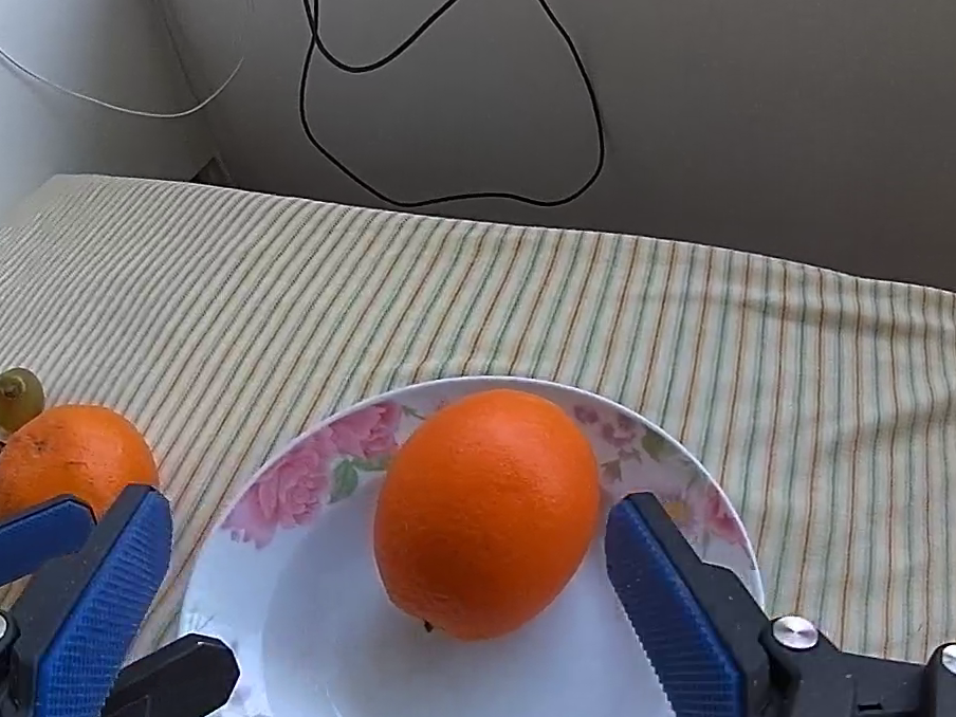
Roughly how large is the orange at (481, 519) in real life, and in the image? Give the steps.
Real size: about 7.3 cm
Edge pixels: (416, 617), (558, 405)
Apparent size = sqrt((558 - 416)^2 + (617 - 405)^2) = 255 px
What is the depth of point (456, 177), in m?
0.582
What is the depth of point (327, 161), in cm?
63.5
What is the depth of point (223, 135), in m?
0.672
